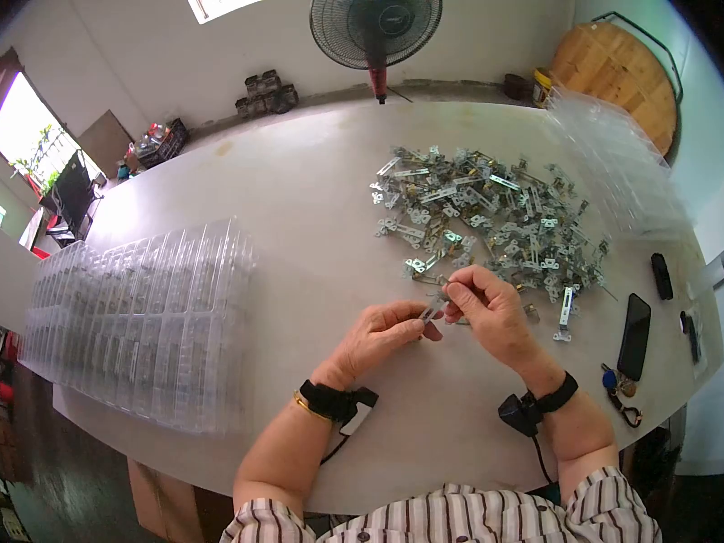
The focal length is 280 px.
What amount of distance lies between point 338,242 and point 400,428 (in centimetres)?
32.6

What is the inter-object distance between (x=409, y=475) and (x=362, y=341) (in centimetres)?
20.8

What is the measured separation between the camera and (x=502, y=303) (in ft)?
0.920

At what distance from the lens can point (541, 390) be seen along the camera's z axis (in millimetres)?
266

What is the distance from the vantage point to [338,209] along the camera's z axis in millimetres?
524

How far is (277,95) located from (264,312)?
2299 millimetres

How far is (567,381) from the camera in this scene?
25.6 cm

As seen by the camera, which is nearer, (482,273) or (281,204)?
(482,273)

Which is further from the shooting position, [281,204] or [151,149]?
[151,149]

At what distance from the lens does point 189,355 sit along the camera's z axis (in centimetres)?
35.1

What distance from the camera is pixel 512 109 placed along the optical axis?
2.099 feet

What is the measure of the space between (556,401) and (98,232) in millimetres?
1294

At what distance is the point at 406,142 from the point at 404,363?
480mm

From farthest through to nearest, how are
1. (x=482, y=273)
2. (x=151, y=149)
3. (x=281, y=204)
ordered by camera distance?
1. (x=151, y=149)
2. (x=281, y=204)
3. (x=482, y=273)

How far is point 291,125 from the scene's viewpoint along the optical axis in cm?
68.3

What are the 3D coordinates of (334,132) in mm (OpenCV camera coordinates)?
(-65, -348, 638)

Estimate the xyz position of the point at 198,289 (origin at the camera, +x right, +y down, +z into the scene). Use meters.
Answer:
(-0.266, 0.027, 0.397)

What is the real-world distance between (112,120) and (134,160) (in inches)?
37.00

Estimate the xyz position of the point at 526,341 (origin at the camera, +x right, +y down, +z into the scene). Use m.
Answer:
(0.178, 0.073, 0.257)

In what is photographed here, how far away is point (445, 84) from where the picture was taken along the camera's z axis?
76.84 inches

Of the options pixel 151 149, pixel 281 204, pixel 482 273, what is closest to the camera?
pixel 482 273

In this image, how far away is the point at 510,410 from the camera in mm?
281
